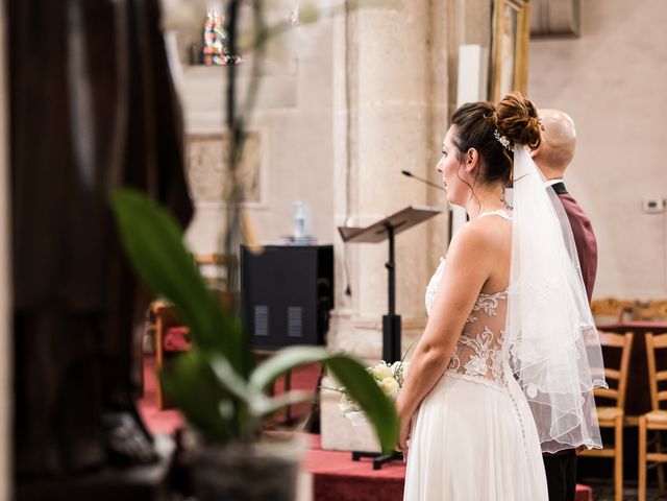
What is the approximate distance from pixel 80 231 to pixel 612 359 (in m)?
6.55

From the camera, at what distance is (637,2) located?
10203 millimetres

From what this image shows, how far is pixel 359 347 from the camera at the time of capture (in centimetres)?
667

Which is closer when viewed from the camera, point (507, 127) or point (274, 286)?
point (507, 127)

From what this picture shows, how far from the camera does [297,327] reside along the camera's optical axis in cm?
838

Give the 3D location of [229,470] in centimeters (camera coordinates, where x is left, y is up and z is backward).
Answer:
(12, -26, -132)

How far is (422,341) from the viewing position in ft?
11.3

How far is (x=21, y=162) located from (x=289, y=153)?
10521mm

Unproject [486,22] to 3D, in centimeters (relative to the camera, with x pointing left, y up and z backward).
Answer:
(-98, 146, -711)

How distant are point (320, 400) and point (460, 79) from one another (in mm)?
2125

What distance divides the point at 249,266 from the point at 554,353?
16.4 feet

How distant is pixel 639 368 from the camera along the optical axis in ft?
24.6

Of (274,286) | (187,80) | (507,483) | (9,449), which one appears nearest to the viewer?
(9,449)

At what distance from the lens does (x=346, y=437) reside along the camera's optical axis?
659cm

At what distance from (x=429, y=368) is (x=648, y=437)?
498cm

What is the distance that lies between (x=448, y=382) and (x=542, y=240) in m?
0.59

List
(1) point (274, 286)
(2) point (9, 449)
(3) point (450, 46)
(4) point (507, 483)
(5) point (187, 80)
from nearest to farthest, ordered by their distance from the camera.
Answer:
(2) point (9, 449)
(4) point (507, 483)
(3) point (450, 46)
(1) point (274, 286)
(5) point (187, 80)

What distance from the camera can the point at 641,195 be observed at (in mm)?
10188

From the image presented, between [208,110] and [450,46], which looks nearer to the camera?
[450,46]

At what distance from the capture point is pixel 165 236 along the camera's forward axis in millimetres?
1354

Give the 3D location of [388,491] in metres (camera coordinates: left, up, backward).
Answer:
(-0.29, -1.27, -5.85)

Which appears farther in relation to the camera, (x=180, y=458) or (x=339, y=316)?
(x=339, y=316)

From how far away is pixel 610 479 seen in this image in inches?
308
